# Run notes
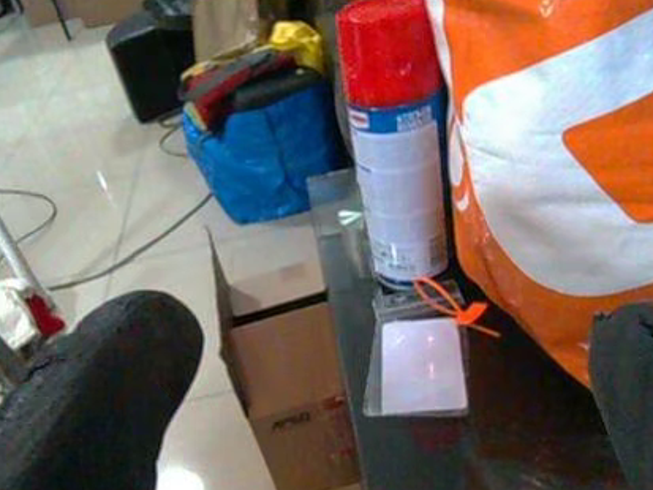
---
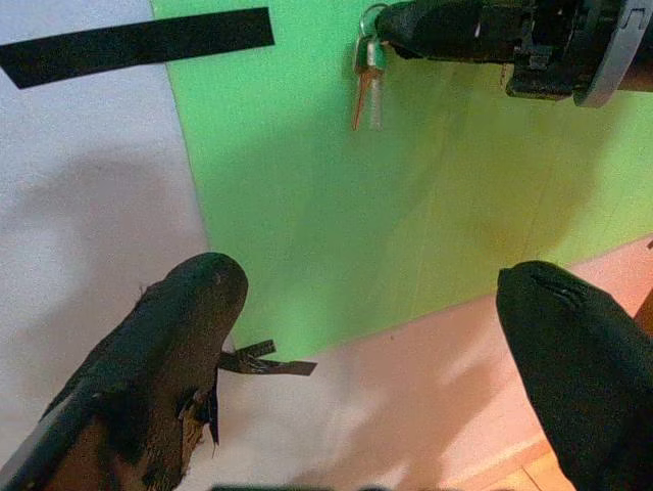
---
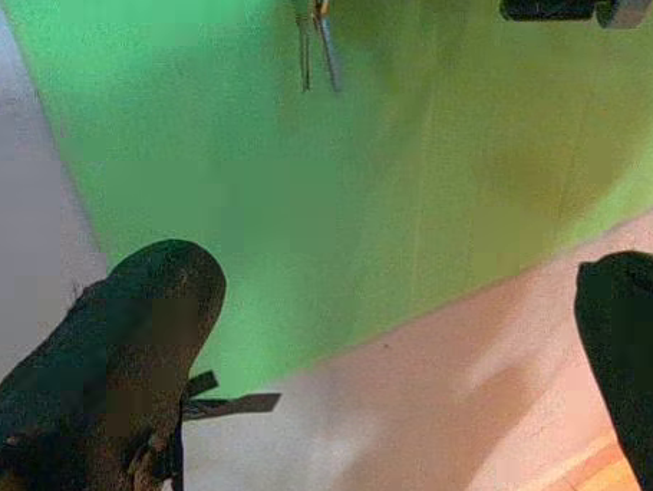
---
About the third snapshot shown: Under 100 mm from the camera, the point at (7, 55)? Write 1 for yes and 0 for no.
0
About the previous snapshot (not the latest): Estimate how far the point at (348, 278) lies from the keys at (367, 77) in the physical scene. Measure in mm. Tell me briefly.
154 mm
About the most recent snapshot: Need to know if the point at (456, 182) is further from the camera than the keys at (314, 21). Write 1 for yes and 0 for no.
1
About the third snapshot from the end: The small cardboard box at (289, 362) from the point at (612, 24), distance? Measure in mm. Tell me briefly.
I get 711 mm.
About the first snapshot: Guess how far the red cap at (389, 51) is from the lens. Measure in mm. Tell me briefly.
362 mm, roughly.
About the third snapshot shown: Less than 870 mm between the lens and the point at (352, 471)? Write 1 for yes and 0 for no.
1
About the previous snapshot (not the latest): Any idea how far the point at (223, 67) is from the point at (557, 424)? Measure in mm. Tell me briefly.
I get 203 mm.
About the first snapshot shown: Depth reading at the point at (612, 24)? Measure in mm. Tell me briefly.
Somewhere near 246 mm.
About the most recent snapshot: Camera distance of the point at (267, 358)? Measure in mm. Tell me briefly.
Its depth is about 340 mm.
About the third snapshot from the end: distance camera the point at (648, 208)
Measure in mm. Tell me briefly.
275 mm, roughly.
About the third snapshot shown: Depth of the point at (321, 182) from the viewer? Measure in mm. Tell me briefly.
It's roughly 280 mm from the lens.
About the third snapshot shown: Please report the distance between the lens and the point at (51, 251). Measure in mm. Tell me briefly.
It's roughly 234 mm from the lens.
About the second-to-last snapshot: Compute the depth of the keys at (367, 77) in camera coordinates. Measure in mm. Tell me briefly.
229 mm from the camera.
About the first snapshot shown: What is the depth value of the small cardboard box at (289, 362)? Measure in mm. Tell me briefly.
Somewhere near 891 mm.
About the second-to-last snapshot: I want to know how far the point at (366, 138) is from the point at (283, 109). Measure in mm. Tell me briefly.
About 58 mm.
